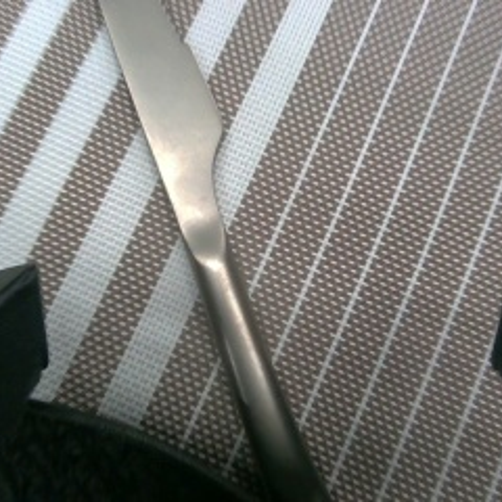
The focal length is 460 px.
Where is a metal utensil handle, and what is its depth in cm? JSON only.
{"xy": [291, 480], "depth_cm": 9.1}
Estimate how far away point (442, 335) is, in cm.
11.9
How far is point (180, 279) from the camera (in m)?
0.120
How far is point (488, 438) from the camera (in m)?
0.117
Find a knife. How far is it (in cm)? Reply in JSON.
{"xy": [178, 111], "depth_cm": 12.4}
